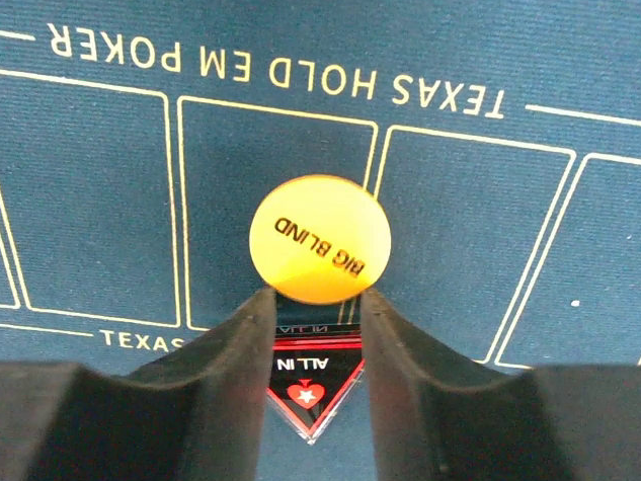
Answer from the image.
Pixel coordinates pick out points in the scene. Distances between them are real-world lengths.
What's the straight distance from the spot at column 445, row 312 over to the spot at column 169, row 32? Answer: 13.0 centimetres
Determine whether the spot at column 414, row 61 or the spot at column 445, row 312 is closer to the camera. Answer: the spot at column 414, row 61
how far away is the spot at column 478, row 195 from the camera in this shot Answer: 12.9 centimetres
